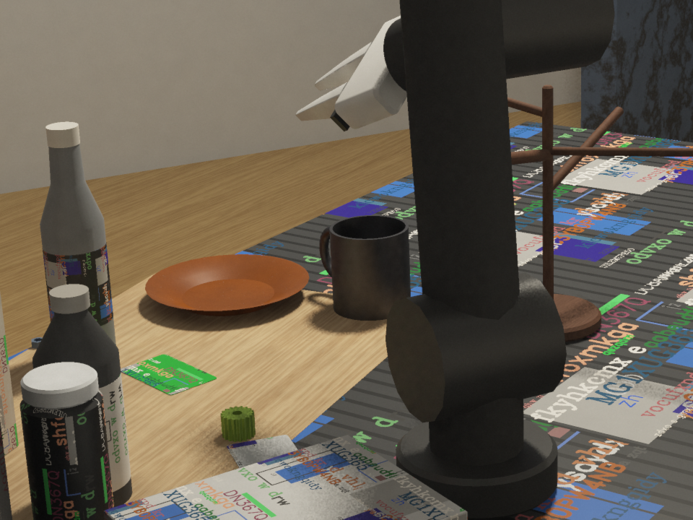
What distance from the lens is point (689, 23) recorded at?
4.421m

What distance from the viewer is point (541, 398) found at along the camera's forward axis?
1451 mm

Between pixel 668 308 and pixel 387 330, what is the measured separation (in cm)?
46.7

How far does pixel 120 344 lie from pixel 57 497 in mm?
428

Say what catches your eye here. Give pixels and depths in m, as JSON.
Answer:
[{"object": "card", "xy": [167, 374], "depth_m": 1.536}, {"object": "plate", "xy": [227, 284], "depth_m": 1.754}]

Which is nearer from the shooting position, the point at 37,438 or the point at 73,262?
the point at 37,438

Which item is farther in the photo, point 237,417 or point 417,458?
point 237,417

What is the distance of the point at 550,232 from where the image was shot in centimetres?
157.9

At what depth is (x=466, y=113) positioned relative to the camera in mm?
1181

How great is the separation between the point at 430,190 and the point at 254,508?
264 millimetres

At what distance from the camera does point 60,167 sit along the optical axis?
1.508 meters

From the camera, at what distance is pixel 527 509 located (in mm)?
1249

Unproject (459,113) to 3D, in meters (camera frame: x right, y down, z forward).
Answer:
(0.082, -0.105, 1.181)

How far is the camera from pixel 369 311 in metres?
1.642

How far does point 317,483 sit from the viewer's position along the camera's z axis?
1.184 m

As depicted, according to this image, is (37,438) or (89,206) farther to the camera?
(89,206)

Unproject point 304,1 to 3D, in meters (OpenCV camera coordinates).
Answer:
(-0.122, -0.759, 4.811)

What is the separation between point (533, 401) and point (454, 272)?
27.5 centimetres
